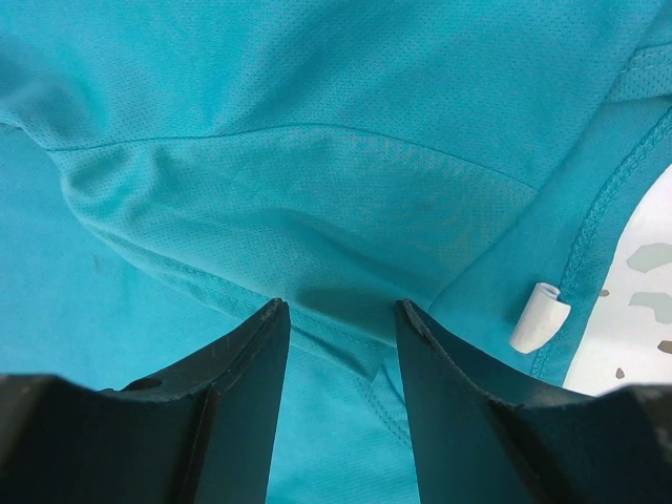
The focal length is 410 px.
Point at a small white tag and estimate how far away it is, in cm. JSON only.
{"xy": [544, 315], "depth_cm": 15.0}
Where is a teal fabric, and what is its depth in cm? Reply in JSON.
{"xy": [341, 158], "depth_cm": 15.2}
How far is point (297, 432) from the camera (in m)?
0.217
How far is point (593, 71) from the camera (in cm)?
11.9
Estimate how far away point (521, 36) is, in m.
0.123
